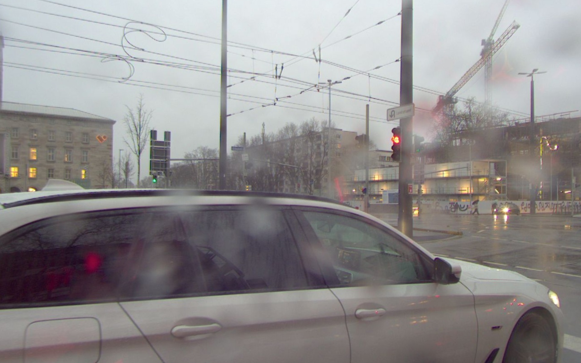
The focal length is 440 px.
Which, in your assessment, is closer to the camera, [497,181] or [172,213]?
[172,213]

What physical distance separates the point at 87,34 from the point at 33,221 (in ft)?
2.80

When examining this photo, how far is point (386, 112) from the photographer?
50.0ft

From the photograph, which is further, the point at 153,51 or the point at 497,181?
the point at 497,181

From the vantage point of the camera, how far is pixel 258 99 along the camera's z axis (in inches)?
914

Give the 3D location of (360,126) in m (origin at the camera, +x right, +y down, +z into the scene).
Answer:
(2.40, -1.83, 15.54)

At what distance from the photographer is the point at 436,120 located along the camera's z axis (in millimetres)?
14714

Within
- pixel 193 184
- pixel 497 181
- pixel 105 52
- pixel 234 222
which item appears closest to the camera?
pixel 105 52

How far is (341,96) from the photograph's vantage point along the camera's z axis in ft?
50.3

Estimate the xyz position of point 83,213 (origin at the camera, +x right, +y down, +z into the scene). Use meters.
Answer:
(-0.90, 0.14, 1.89)

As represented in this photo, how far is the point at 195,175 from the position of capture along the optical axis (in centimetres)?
230

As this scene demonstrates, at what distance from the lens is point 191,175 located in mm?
2332

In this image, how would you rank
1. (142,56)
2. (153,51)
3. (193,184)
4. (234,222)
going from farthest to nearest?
1. (193,184)
2. (234,222)
3. (142,56)
4. (153,51)

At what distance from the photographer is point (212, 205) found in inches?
87.9

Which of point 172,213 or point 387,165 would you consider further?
point 387,165

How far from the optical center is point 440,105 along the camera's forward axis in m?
14.6

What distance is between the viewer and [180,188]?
2.30 meters

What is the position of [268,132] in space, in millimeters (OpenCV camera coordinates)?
(-1190, -2502, 23511)

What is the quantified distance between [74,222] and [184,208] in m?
0.50

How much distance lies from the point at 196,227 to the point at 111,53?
88cm

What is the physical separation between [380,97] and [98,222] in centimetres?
1419

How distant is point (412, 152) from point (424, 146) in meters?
0.46

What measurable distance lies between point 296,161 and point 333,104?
125 ft
